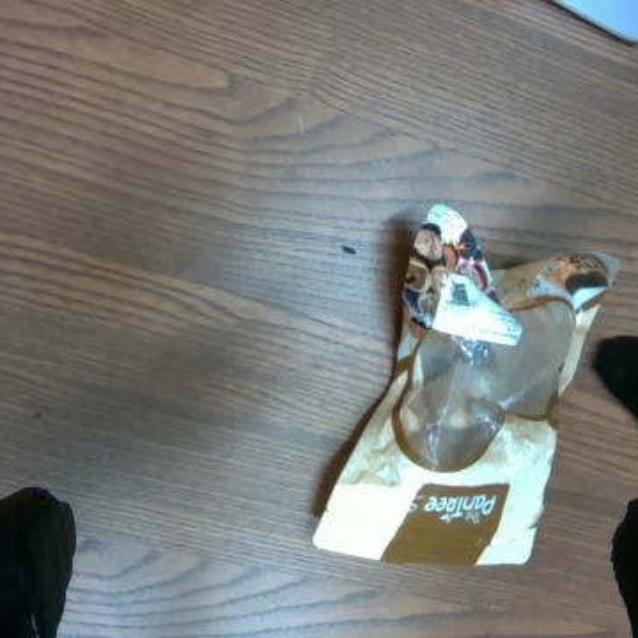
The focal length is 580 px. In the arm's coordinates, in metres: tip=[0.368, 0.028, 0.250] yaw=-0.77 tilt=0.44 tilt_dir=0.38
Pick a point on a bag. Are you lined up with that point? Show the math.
Bag: pixel (479, 408)
Where the gripper would land: (255, 353)
Error right in the picture ≈ 0.130 m
Error up in the picture ≈ -0.030 m
Picture right, in the arm's axes = (cos(yaw), sin(yaw)) = (cos(-0.77), sin(-0.77)) = (0.718, -0.696)
Picture up, in the arm's axes = (-sin(yaw), cos(yaw)) = (0.696, 0.718)
Move = error right * picture right + error up * picture up = 0.130 * (0.718, -0.696) + (-0.030) * (0.696, 0.718) = (0.072, -0.112) m
Goal = tip + move = (0.368, 0.028) + (0.072, -0.112) = (0.440, -0.084) m
Distance to move = sqrt(0.072^2 + (-0.112)^2) = 0.133 m
Lined up (within 0.02 m)? 0.133 >= 0.02, so no
